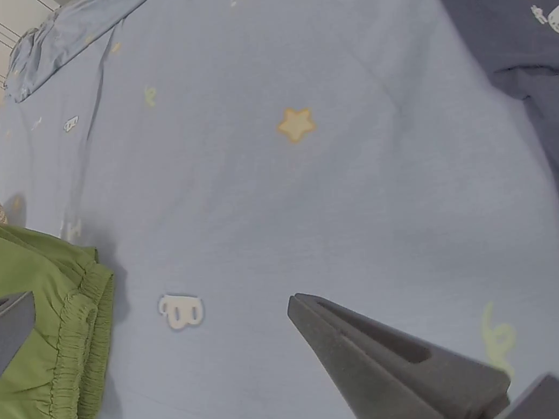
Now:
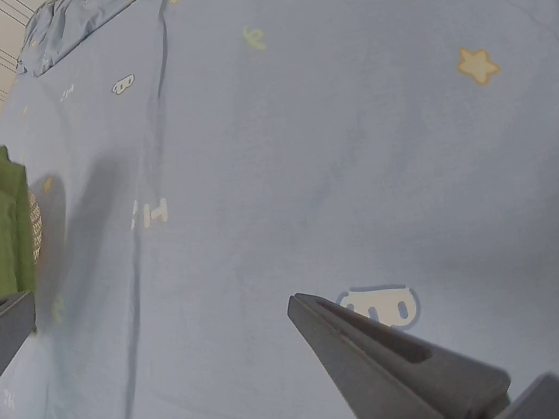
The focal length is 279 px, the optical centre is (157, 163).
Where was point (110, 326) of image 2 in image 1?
hidden
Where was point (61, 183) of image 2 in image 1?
[24, 201]
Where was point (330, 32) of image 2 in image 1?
[195, 94]
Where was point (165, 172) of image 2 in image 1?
[82, 200]
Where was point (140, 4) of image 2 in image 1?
[93, 48]
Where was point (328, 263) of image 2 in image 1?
[155, 273]
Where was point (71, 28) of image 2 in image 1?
[44, 62]
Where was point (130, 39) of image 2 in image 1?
[81, 82]
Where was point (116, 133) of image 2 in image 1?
[60, 165]
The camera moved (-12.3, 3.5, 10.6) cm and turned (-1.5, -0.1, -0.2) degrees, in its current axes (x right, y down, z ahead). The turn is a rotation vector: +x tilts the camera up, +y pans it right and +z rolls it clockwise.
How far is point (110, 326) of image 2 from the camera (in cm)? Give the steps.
Same point in image 1: hidden, so can't triangulate
Depth by eye ≈ 27.8 cm
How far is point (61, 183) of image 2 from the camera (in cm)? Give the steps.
Same point in image 1: (24, 201)
Lens distortion: too large to triangulate
Depth by eye ≈ 47.0 cm
